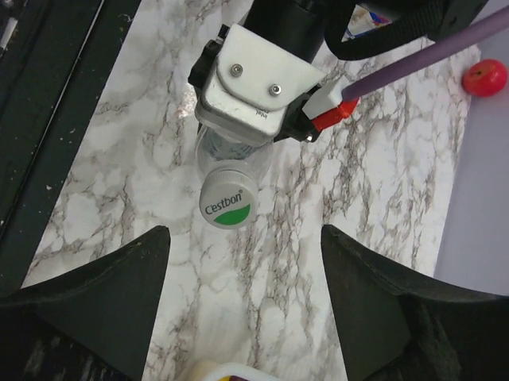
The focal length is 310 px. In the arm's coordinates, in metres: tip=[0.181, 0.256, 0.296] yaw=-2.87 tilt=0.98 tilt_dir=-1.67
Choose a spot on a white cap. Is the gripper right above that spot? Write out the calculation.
White cap: at (228, 196)
Spot straight below the gripper: (224, 228)
Gap right in the image: about -0.001 m
Gap up in the image: about 0.018 m
Image right, in the arm's axes = (cos(yaw), sin(yaw)) = (cos(-2.87), sin(-2.87)) = (-0.963, -0.268)
Image up, in the arm's axes = (-sin(yaw), cos(yaw)) = (0.268, -0.963)
Move = gap right * image right + gap up * image up = -0.001 * (-0.963, -0.268) + 0.018 * (0.268, -0.963) = (0.006, -0.017) m
New position = tip + move = (0.181, 0.256) + (0.006, -0.017) = (0.187, 0.239) m
Length of the move = sqrt(0.006^2 + (-0.017)^2) = 0.018 m
Lined up (within 0.02 m)? 0.018 < 0.02, so yes
